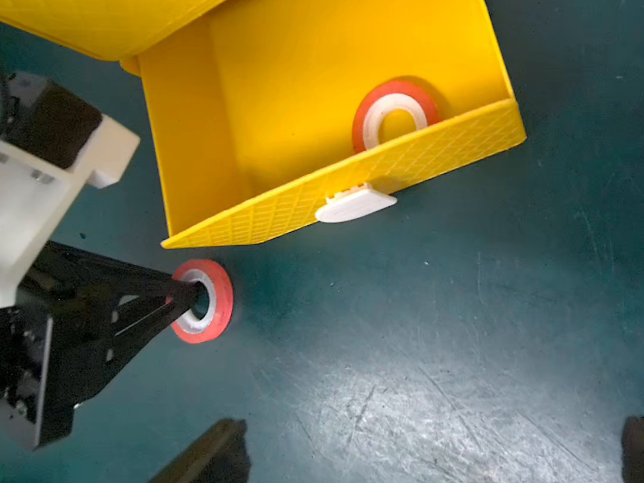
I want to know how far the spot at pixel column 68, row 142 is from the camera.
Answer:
That's 21.3 cm.
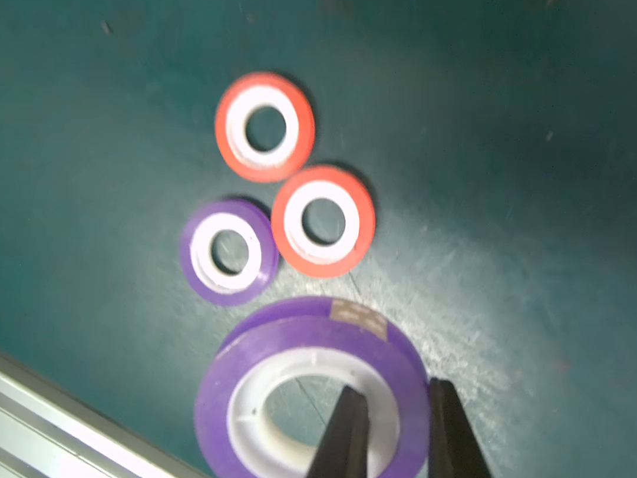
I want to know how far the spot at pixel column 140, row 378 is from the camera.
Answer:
That's 26.2 cm.
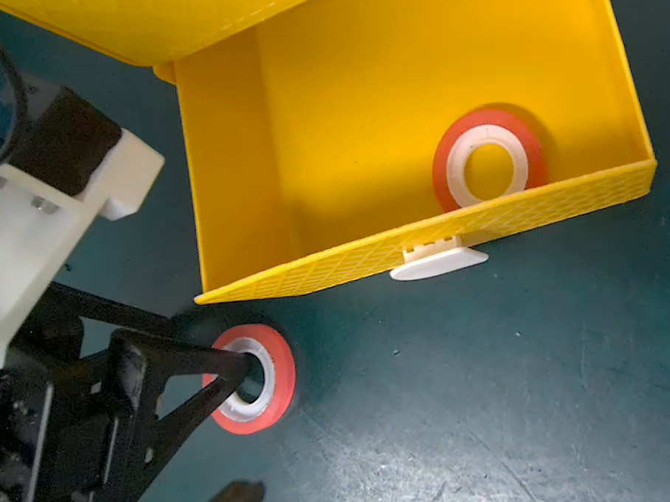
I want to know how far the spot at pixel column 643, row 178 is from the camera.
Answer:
That's 15.0 cm.
